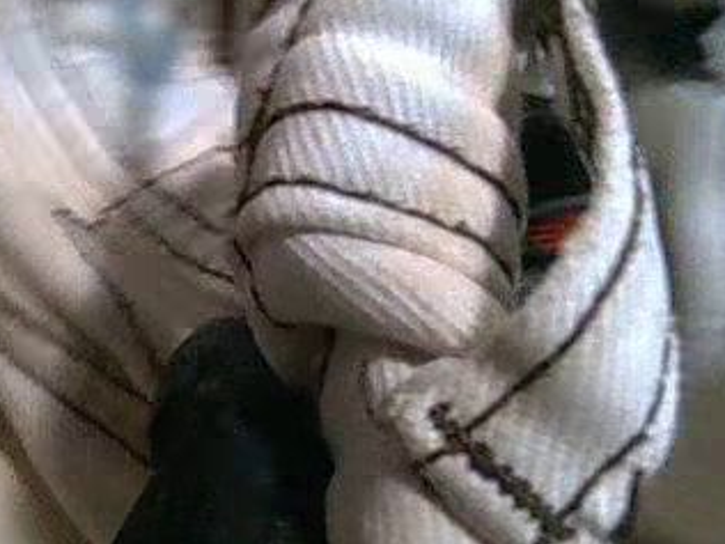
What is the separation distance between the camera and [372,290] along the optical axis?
0.061 m

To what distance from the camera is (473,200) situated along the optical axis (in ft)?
0.215

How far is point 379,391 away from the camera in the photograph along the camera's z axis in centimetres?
6.1

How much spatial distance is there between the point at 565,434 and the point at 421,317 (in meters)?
0.011

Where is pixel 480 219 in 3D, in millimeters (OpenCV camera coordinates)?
(8, -4, 65)

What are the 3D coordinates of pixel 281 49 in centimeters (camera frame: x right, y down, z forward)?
(-0.6, -1.7, 7.1)

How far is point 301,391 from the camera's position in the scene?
0.069 meters

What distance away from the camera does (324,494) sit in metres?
0.064

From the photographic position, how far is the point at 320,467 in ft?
0.215

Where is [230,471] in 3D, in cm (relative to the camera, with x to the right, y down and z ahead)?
(-0.9, 1.4, 6.2)

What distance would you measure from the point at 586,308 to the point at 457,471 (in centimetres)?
1.3

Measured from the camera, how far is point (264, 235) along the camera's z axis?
0.066 m

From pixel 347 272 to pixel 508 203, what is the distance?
0.044 feet

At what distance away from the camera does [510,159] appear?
0.225 feet

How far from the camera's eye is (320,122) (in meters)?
0.066

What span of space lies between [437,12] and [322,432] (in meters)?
0.032
